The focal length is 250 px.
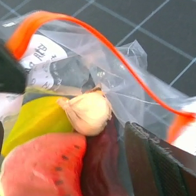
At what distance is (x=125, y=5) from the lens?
447 mm

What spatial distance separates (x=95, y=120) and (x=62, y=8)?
0.27 m

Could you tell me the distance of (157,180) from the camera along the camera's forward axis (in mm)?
99

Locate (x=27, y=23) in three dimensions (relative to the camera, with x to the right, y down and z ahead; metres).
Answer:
(-0.036, -0.038, 0.126)

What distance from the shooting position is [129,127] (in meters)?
0.14

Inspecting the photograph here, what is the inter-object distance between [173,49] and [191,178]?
345 millimetres

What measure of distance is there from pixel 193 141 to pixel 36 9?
1.178ft

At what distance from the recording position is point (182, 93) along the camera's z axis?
35.7 centimetres

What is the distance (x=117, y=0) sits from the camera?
0.46m

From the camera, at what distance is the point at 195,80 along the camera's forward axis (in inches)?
14.44

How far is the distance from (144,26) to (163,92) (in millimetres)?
124

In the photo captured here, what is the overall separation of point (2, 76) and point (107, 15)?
34.1 centimetres

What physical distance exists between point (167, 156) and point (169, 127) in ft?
0.81

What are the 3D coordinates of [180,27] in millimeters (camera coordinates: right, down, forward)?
(129, -110, 414)

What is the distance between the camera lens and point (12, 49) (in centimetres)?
13.1

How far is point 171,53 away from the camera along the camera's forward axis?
15.38 inches

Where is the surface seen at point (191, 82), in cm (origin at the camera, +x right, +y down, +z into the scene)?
(12.7, -2.2, 36.5)

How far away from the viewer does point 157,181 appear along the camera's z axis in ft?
0.33
